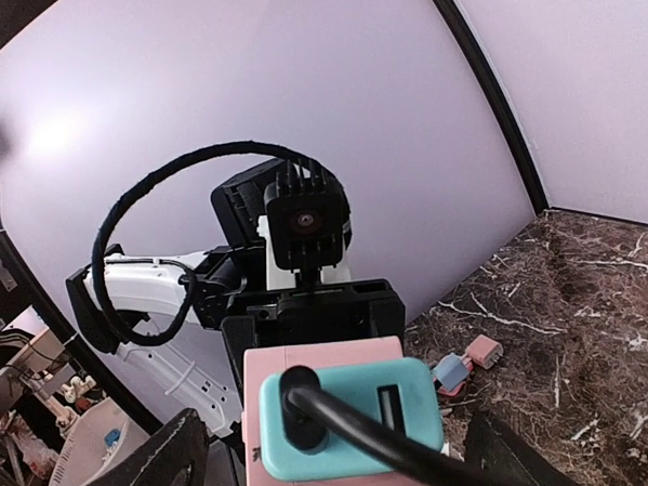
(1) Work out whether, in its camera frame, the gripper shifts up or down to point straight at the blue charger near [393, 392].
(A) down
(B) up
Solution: (B)
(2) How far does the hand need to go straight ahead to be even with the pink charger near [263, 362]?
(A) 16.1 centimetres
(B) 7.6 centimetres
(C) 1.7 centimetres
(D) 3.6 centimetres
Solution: (D)
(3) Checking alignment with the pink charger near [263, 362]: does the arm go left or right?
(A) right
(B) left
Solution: (B)
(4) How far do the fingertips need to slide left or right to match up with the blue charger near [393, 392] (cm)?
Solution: 1.3 centimetres right.
